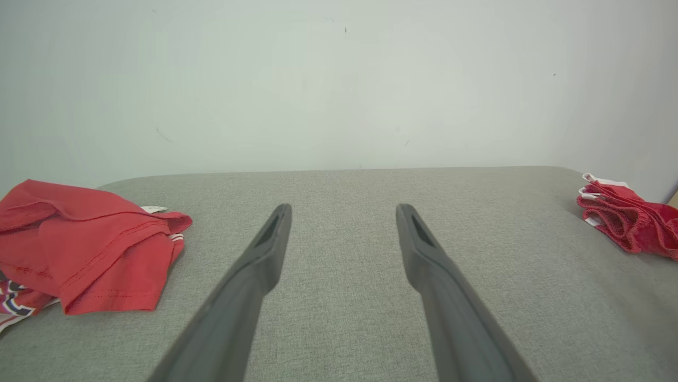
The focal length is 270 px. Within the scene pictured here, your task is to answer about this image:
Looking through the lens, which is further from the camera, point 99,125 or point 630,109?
point 630,109

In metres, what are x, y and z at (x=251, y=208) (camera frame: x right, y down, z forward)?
(-0.122, 0.024, 0.370)

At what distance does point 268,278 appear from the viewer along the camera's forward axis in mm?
83

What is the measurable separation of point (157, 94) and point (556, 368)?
0.727m

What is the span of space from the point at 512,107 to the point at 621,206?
1.348ft

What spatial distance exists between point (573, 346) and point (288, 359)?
0.265m

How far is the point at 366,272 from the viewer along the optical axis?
285 millimetres

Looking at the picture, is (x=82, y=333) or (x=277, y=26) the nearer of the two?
(x=82, y=333)

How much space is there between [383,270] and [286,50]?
46.4cm

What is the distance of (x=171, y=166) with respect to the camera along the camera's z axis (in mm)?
604

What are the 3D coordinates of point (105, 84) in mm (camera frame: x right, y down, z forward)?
(-459, -209, 496)

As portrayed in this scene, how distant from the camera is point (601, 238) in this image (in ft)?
1.219

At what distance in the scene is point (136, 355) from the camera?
0.680ft

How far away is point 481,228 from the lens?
0.362 m

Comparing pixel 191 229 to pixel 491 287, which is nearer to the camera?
pixel 491 287

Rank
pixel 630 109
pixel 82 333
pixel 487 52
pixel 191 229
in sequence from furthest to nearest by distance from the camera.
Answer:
pixel 630 109
pixel 487 52
pixel 191 229
pixel 82 333

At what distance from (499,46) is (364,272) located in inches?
24.80

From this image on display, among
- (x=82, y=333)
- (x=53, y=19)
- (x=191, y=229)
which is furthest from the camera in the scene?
(x=53, y=19)

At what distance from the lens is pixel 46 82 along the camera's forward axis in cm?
47.3

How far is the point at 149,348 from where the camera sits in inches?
8.34

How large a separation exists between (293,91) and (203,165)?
0.273 meters

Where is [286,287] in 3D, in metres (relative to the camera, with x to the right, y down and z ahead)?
(-0.052, 0.095, 0.265)

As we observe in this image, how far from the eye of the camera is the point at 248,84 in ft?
1.787
